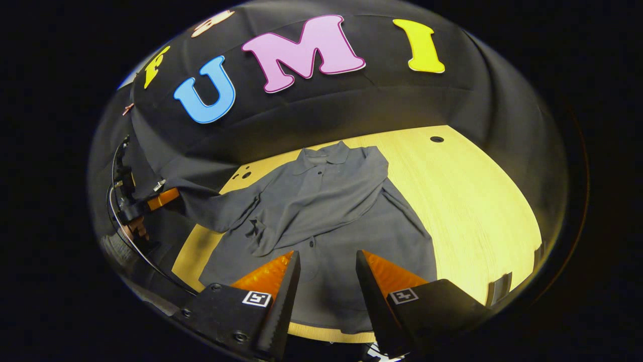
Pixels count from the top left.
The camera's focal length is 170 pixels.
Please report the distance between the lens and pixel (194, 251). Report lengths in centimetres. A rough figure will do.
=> Estimated at 40 cm.
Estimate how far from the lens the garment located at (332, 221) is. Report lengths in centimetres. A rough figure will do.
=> Somewhere near 33 cm.
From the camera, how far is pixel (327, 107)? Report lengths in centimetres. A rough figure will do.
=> I'd estimate 53 cm.
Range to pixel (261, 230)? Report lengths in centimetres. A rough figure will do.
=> Pixel (261, 230) sits about 37 cm away.
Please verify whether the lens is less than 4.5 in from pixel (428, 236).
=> no
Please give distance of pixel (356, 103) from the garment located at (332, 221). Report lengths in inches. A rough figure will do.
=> Roughly 18 in in a straight line.
